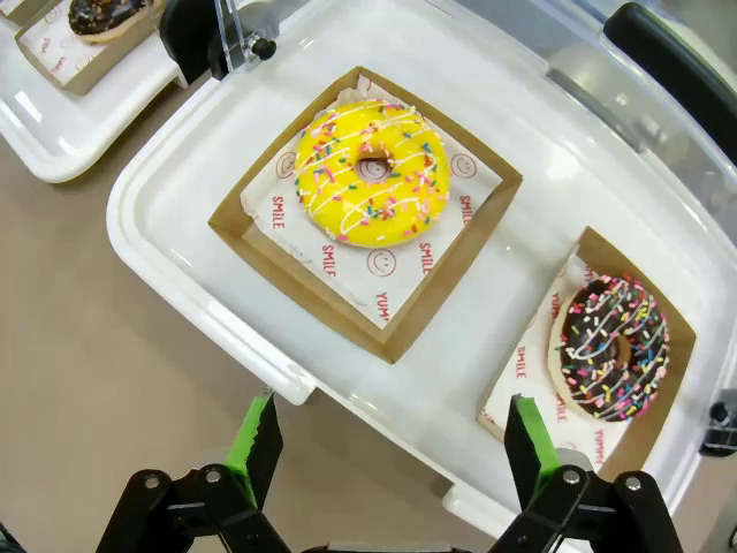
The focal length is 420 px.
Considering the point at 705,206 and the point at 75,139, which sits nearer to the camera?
the point at 75,139

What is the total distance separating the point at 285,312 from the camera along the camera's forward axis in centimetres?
24.5

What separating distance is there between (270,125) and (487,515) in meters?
0.288

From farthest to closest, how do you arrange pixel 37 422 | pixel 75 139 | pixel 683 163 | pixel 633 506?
1. pixel 683 163
2. pixel 75 139
3. pixel 37 422
4. pixel 633 506

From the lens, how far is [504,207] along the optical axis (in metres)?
0.241

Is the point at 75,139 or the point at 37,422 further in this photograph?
the point at 75,139

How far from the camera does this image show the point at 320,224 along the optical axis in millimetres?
234

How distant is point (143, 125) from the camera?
0.257 meters

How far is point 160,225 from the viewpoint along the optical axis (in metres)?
0.241

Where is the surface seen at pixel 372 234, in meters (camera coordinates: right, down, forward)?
(-0.001, -0.028, 0.229)

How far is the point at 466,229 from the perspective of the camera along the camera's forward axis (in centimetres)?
25.8

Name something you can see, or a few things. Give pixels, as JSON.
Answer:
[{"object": "yellow sprinkled donut", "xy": [372, 173]}]

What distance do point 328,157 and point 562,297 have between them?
170mm

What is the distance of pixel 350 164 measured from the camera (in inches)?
9.12

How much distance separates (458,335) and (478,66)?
0.690 ft

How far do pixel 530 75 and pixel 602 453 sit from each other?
29.2 cm

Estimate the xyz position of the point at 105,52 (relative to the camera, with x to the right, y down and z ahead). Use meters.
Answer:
(-0.210, -0.182, 0.242)

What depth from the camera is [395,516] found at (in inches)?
9.17
